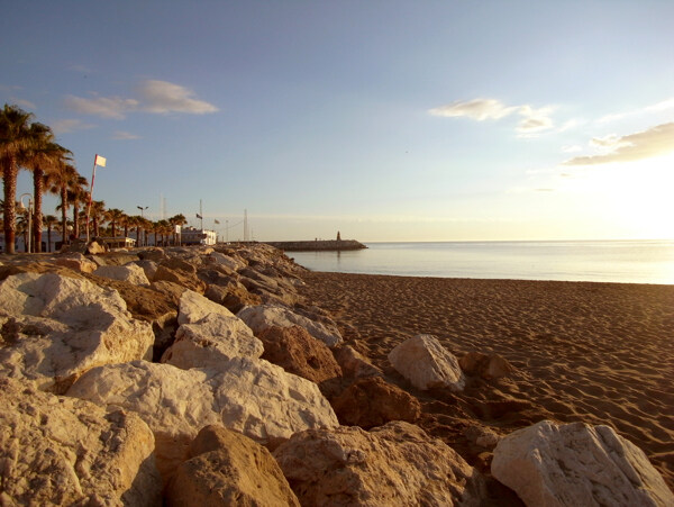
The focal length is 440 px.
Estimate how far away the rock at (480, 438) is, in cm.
372.3
